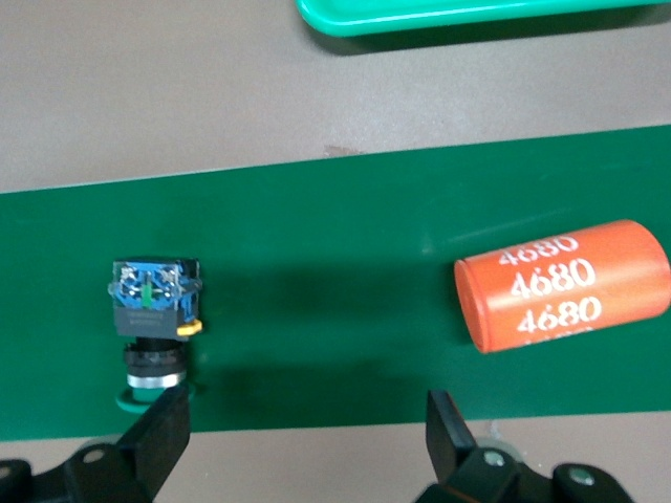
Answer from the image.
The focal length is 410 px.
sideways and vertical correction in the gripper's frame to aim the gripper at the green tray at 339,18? right 0.012 metres; up 0.192 metres
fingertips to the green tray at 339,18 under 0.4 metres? yep
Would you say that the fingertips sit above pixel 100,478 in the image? yep
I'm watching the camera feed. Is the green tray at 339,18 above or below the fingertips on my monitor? above
